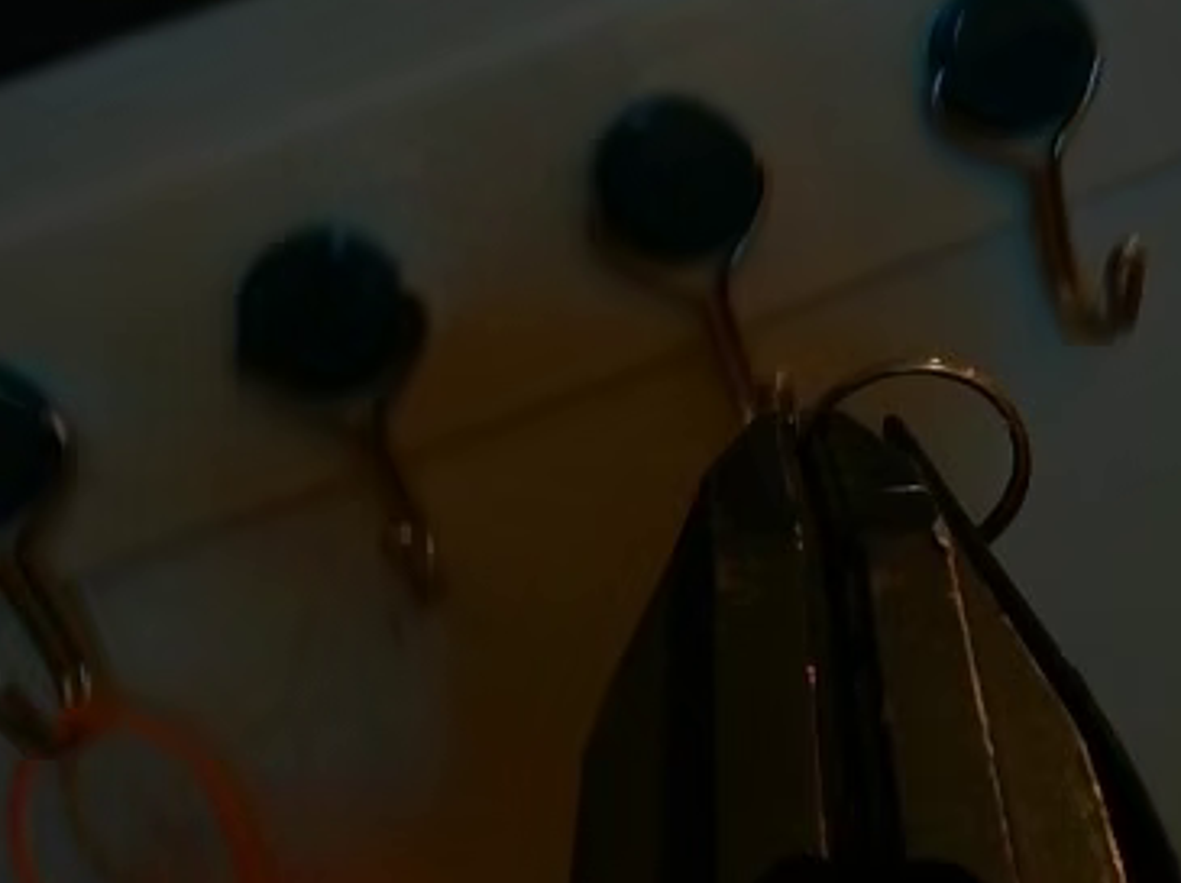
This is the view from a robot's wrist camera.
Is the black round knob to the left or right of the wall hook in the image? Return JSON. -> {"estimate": "left"}
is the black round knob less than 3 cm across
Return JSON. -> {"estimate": true}
